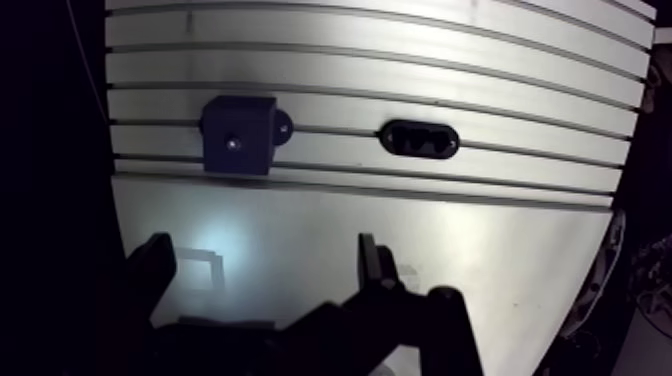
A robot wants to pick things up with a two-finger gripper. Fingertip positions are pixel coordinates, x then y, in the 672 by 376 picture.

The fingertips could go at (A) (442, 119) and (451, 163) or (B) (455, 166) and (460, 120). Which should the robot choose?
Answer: A

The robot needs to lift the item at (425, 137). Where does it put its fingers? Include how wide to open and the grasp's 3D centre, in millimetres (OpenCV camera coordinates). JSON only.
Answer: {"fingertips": [[422, 164], [429, 117]], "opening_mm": 62, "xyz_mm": [118, -72, 470]}

